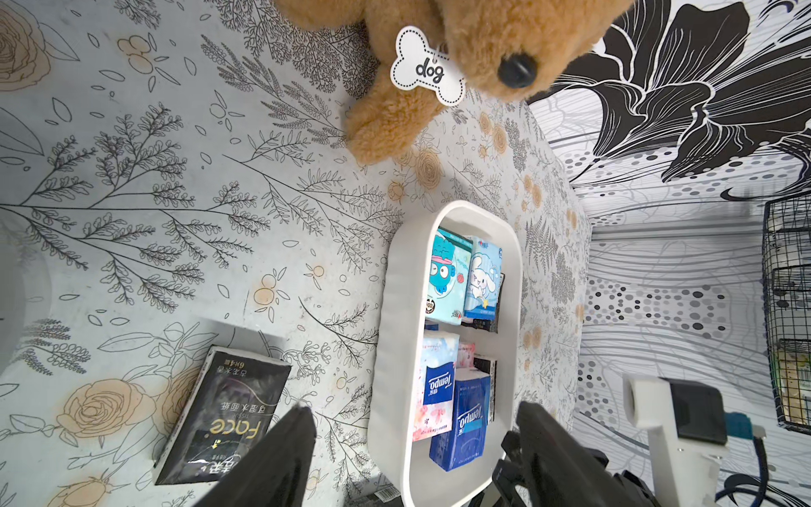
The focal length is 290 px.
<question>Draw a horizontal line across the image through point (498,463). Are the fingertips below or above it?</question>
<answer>above</answer>
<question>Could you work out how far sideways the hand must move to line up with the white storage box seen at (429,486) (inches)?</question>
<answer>right 0.6 in</answer>
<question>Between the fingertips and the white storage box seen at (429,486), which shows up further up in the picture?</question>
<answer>the fingertips</answer>
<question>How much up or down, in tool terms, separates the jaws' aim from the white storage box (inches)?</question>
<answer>down 7.1 in</answer>
